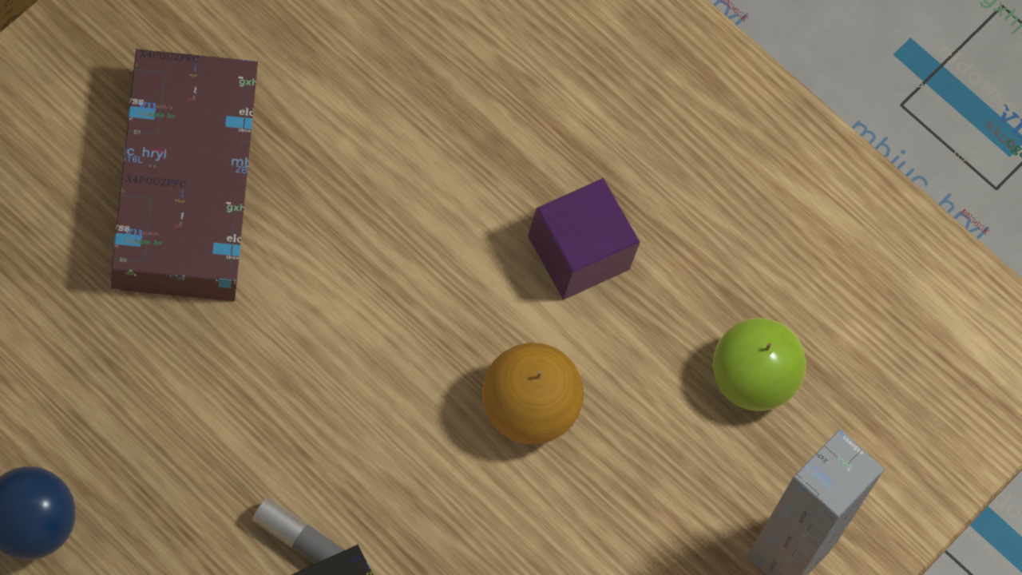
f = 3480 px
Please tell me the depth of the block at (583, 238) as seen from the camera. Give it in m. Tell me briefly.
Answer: Maybe 2.58 m.
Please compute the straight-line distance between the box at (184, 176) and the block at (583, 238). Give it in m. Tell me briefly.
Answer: That's roughly 0.30 m.
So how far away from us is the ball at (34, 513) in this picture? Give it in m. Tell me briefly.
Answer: Roughly 2.44 m.
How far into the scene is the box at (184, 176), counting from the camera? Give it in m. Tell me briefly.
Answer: The depth is 2.58 m.
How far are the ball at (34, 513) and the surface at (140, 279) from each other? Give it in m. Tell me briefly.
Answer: 0.21 m
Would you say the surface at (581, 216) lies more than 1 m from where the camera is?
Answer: Yes
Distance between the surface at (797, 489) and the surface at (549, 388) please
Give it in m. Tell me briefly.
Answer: Straight line: 0.22 m.
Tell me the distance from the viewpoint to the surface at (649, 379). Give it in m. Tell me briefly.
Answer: 2.60 m.
